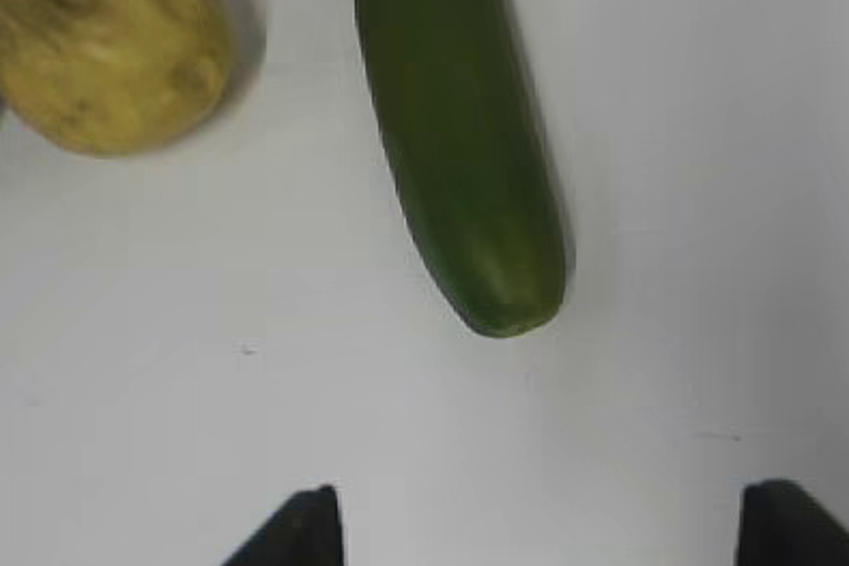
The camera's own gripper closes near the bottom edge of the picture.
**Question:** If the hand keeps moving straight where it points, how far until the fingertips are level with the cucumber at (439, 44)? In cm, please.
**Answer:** 24.0 centimeters.

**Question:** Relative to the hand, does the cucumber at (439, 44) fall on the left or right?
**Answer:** Left.

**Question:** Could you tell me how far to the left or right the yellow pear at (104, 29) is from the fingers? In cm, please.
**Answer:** Left 12.3 centimeters.

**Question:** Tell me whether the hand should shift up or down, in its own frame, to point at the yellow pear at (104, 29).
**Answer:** Up.

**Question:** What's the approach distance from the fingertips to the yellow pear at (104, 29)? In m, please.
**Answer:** 0.226 meters.

